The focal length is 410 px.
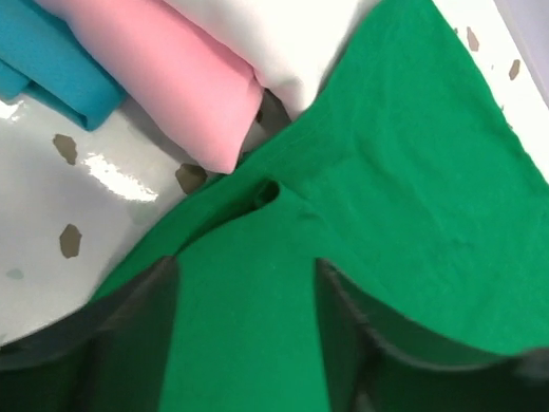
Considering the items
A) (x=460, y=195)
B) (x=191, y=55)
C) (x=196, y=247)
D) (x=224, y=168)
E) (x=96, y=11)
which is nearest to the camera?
(x=96, y=11)

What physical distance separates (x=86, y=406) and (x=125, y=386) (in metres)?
0.02

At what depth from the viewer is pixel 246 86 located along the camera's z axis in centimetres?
16.4

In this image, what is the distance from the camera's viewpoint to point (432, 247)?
29.3 cm

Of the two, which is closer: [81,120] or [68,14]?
[68,14]

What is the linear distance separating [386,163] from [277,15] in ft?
0.47

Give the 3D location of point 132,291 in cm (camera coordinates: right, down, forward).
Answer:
(-3.7, 2.2, 10.6)

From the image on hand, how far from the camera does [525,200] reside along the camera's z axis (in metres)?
0.35

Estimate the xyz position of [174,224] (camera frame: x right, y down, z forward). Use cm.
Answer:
(-4.4, 0.8, 18.1)

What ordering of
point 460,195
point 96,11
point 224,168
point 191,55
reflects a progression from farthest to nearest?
point 460,195 → point 224,168 → point 191,55 → point 96,11

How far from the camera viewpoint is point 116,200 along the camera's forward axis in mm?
175

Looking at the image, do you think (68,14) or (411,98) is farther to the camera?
(411,98)

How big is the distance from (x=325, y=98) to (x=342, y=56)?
0.075ft

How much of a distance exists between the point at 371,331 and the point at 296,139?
0.12 meters

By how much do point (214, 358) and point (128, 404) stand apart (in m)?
0.12

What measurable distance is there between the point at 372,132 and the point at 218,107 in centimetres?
12.1

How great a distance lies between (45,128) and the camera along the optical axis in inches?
6.19

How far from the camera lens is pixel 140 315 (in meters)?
0.10

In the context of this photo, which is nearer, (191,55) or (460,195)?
(191,55)

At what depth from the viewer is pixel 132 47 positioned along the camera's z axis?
0.433 ft

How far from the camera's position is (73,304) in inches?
6.72

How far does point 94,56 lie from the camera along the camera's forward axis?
0.453 ft

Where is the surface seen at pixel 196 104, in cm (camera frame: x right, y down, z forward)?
(-2.9, -3.8, 15.1)
